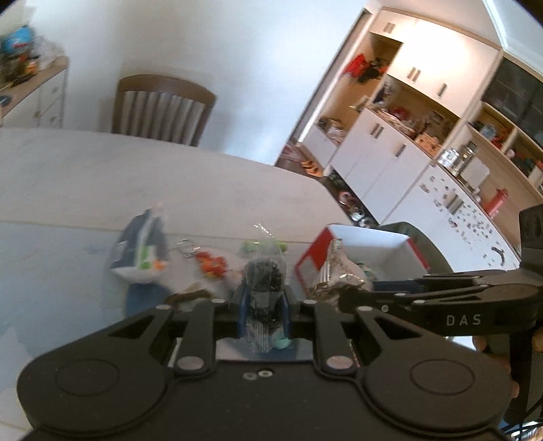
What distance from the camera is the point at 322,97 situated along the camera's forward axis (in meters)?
2.522

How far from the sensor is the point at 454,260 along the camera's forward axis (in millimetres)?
1460

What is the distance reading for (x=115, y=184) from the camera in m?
0.367

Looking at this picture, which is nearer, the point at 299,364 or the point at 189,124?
the point at 299,364

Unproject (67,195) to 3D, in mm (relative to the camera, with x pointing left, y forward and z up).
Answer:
(310, 302, 60)

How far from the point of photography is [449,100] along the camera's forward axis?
1385 mm

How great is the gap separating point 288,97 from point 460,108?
1.392 metres

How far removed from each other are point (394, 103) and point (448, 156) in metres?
0.891

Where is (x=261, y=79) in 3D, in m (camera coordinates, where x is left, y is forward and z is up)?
(0.023, 1.035, 0.728)

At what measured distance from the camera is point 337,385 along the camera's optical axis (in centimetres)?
5.3

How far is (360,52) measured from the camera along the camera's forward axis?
2110 mm

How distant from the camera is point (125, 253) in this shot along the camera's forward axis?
26.5 centimetres

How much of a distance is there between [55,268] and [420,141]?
2.403m

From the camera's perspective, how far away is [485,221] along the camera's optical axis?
1263mm

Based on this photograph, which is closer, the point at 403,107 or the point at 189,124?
the point at 189,124

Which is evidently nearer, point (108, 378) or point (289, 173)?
point (108, 378)

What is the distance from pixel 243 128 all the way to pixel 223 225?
949mm

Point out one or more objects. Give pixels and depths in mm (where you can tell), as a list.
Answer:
- orange keychain toy [210, 263]: 340 mm
- red box [311, 257]: 390 mm
- brown hair tie [185, 295]
